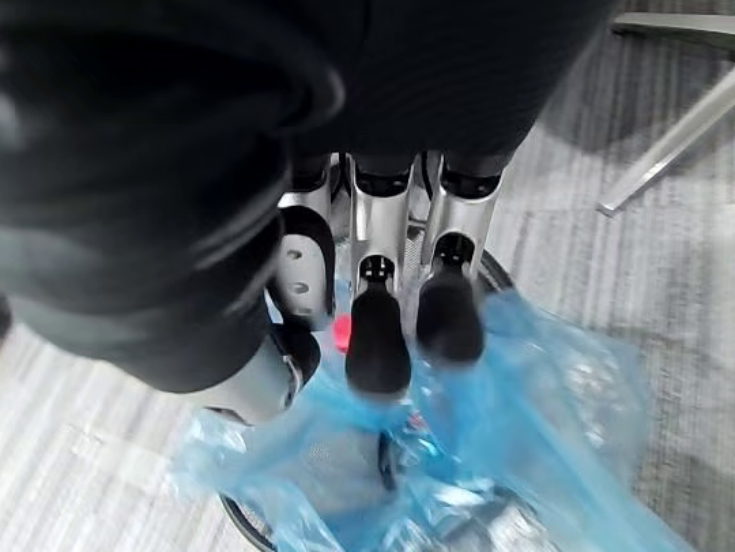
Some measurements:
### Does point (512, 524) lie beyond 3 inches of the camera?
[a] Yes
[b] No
[a] Yes

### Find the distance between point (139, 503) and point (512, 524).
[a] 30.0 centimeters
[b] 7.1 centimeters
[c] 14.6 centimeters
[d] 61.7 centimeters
[d] 61.7 centimeters

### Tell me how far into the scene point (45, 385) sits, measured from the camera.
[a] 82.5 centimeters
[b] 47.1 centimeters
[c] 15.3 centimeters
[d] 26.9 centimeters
[a] 82.5 centimeters

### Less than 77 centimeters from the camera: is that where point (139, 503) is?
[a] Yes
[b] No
[a] Yes

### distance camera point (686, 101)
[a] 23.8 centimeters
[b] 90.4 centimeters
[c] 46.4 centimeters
[c] 46.4 centimeters

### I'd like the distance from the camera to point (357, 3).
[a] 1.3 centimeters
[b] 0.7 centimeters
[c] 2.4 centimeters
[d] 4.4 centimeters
[d] 4.4 centimeters

